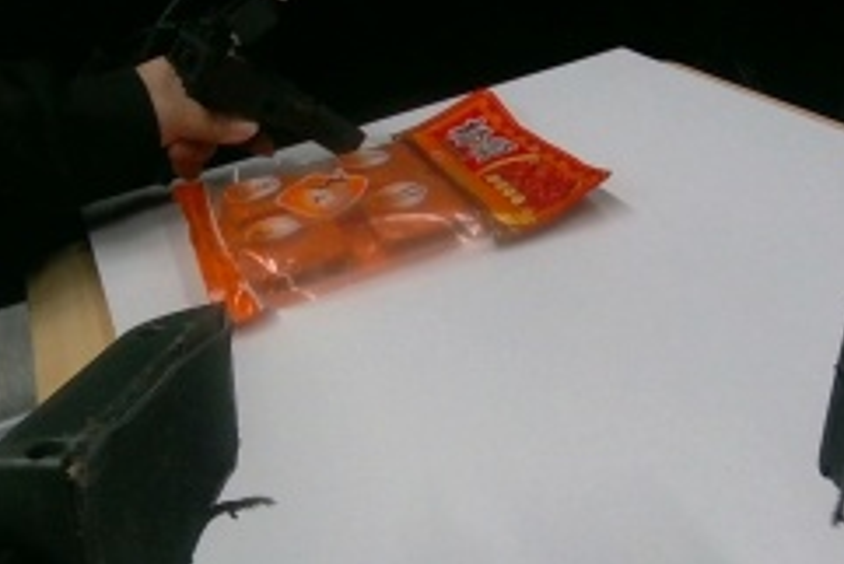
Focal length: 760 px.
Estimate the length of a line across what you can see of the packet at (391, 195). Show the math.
Physical size ≈ 25.5 cm
Edge pixels: (196, 257), (554, 145)
Size in pixels = sqrt((554 - 196)^2 + (257 - 145)^2) = 375 px
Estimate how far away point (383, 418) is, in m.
0.355
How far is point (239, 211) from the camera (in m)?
0.489
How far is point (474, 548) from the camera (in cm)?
29.3
